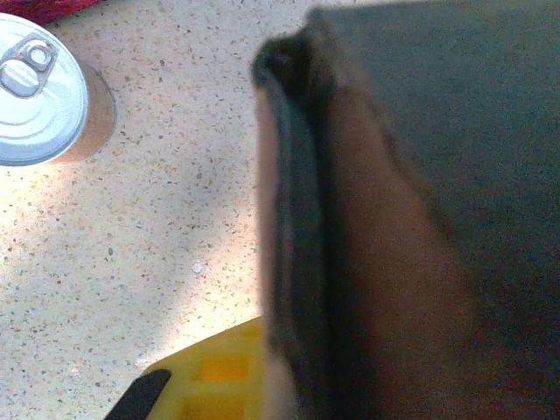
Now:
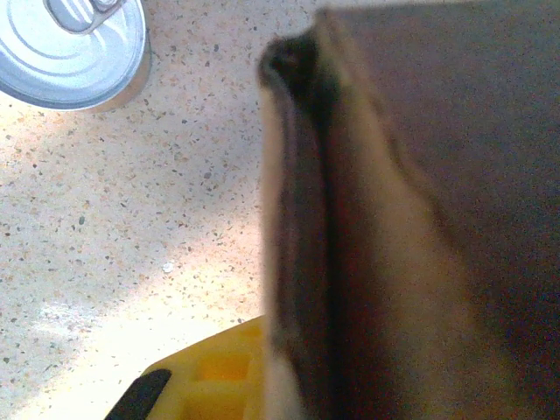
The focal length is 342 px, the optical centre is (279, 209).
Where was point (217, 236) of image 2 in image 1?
[229, 226]
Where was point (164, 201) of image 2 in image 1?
[171, 211]
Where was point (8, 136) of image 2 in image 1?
[29, 203]
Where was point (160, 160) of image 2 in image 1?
[154, 177]
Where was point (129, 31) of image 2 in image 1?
[70, 77]
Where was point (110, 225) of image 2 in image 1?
[134, 247]
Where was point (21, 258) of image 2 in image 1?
[76, 298]
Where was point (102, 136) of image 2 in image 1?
[100, 176]
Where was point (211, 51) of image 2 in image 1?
[159, 67]
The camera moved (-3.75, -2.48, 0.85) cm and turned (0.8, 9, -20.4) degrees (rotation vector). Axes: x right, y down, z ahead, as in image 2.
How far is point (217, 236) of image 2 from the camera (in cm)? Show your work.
Same point in image 1: (229, 226)
Lens distortion: small
Without the rotation = (229, 226) rotated by (-0.8, -9, 20.4) degrees = (170, 203)
Parallax in x = 170 − 217 = -47 px
Pixels from centre = 170 − 279 = -109 px
Depth = (focal length × move right − pixels from centre × move ahead) / parallax = (342 × (-3.75) − (-109) × 0.85) / (-47) = (-1282.5 − (-92.65)) / (-47) = -1189.85 / (-47) = 25.3 cm
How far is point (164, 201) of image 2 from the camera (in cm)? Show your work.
Same point in image 1: (171, 211)
Lens distortion: small
Without the rotation = (171, 211) rotated by (-0.8, -9, 20.4) degrees = (115, 166)
Parallax in x = 115 − 164 = -49 px
Pixels from centre = 115 − 279 = -164 px
Depth = (focal length × move right − pixels from centre × move ahead) / parallax = (342 × (-3.75) − (-164) × 0.85) / (-49) = (-1282.5 − (-139.4)) / (-49) = -1143.1 / (-49) = 23.3 cm
